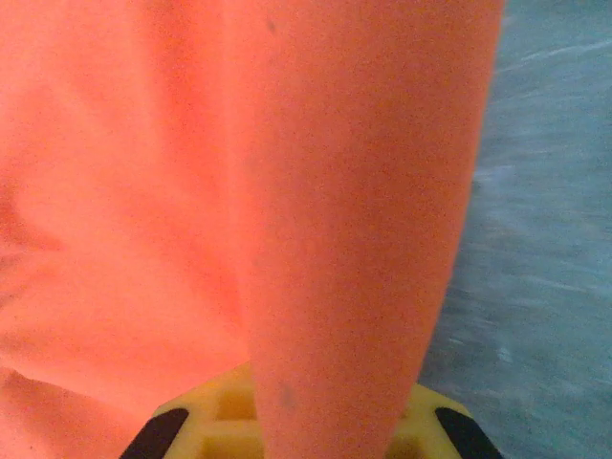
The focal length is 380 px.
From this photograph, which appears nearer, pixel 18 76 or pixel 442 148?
pixel 442 148

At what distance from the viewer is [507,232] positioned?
0.443 feet

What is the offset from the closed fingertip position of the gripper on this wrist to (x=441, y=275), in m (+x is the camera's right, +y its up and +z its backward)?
(0.049, 0.017, -0.047)

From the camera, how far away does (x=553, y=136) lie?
4.86 inches

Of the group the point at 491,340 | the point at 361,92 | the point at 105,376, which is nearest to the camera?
the point at 361,92

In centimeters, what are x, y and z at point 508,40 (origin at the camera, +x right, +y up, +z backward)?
(6.4, 6.0, -12.0)

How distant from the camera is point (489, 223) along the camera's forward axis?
136 millimetres

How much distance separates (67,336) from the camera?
0.172 metres

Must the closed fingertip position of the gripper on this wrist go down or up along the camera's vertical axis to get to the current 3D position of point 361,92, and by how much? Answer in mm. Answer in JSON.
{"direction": "up", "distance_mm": 79}

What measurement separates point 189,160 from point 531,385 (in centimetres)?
16.4

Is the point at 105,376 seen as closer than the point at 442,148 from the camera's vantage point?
No

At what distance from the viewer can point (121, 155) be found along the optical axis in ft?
0.516

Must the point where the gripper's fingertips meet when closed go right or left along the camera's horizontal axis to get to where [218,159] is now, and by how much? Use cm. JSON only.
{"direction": "left", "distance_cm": 3.7}

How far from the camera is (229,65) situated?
137 mm

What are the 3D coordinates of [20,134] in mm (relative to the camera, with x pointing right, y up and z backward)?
(-131, 42, -167)

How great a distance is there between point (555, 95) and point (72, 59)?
0.607ft

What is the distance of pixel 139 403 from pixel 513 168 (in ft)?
0.591

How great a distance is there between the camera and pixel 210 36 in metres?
0.141

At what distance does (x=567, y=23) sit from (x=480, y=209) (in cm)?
6.3

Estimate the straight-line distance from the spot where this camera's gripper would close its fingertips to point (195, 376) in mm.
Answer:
85

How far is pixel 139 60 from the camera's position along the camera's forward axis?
0.477ft

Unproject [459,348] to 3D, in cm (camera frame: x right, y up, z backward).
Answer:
(6.1, -5.0, -15.1)

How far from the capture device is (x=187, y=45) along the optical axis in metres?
0.143

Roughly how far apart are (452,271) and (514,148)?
49 millimetres

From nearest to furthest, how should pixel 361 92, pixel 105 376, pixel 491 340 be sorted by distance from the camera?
pixel 361 92, pixel 491 340, pixel 105 376

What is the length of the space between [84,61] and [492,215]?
6.84 inches

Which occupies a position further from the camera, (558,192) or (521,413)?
(521,413)
